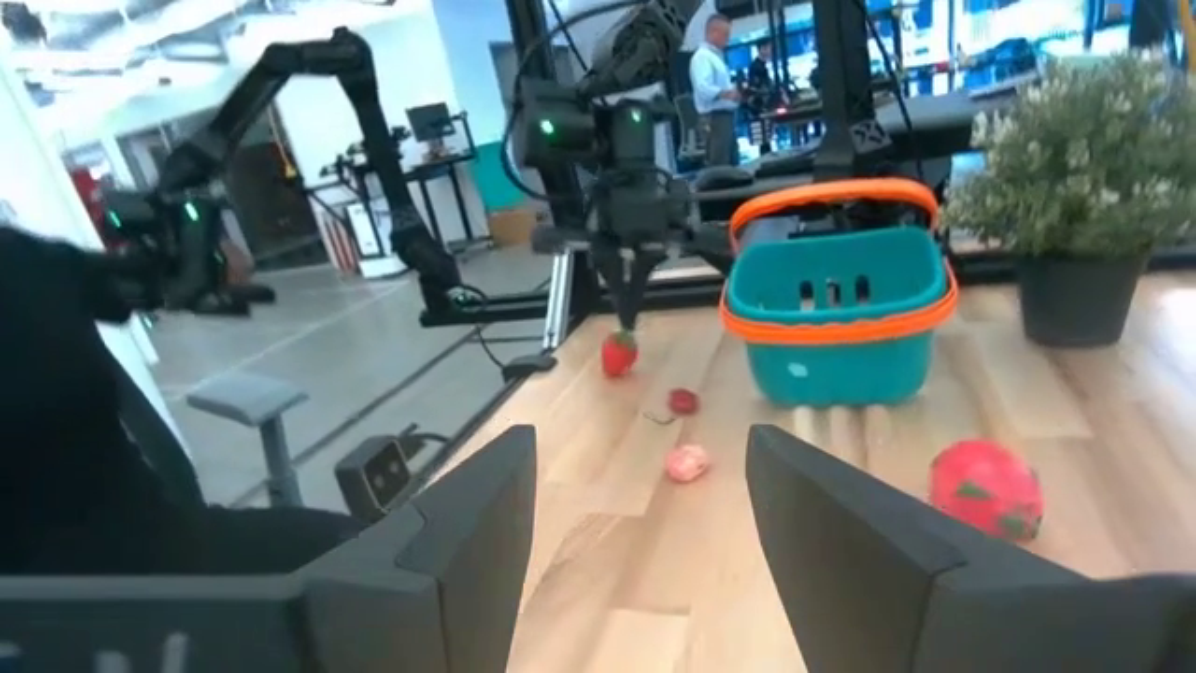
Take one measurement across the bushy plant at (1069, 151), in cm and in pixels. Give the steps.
True size ≈ 14.0 cm
Edge pixels: (1069, 64), (1069, 255)
Size in the image = 255 - 64 = 191 px
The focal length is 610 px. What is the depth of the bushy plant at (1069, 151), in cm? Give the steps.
Distance from the camera = focal length × true size / size in the image = 610 × 14.0 / 191 = 44.7 cm
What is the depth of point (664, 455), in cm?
46.7
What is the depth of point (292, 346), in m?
3.842
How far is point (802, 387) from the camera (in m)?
0.483
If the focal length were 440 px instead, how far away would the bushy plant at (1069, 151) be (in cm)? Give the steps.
Distance from the camera = focal length × true size / size in the image = 440 × 14.0 / 191 = 32.3 cm
